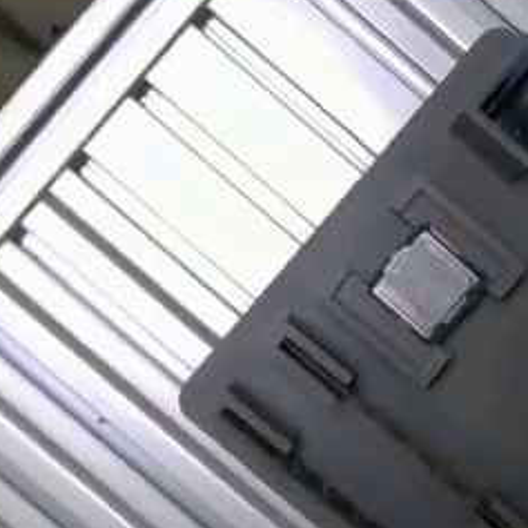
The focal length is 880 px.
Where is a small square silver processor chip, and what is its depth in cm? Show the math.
Position in the image: (426, 284)
Edge pixels: (393, 254), (458, 315)
Apparent size = √((458 − 393)² + (315 − 254)²) = 89 px
Real size ≈ 3.5 cm
Distance = focal length × real size / apparent size = 880 × 3.5 / 89 = 34.6 cm
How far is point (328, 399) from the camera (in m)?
0.354
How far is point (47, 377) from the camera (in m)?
0.370
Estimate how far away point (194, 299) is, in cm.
36.8
